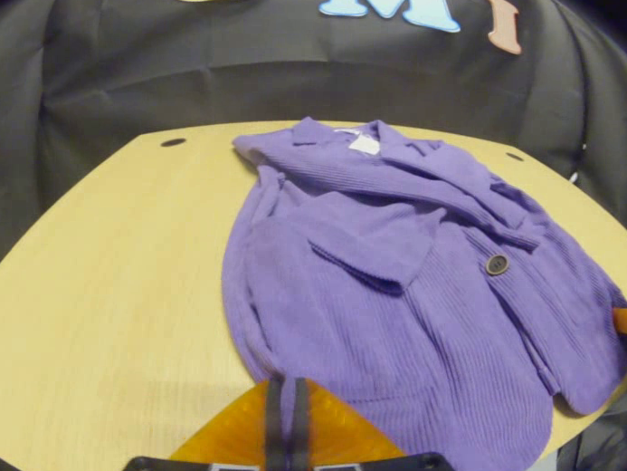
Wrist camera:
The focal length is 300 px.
Report the depth value at the wooden table at (106,294). Use a full sentence. Answer: The camera depth at the wooden table at (106,294) is 208 millimeters.
Can you tell how far the surface at (169,307) is from the camera? Tell me briefly. Answer: The camera depth at the surface at (169,307) is 203 millimeters.
what is distance of the surface at (486,154) to the camera
Use a full sentence. Answer: Relative to the camera, the surface at (486,154) sits at a depth of 651 millimeters.
How long would a straight line from the wooden table at (106,294) to the surface at (485,94) be? Use a full sentence. Answer: The wooden table at (106,294) and the surface at (485,94) sit about 1075 millimeters from each other.
From this vantage point, how far off is the surface at (285,55)? Use a full sentence. Answer: The distance from the camera to the surface at (285,55) is 655 millimeters.
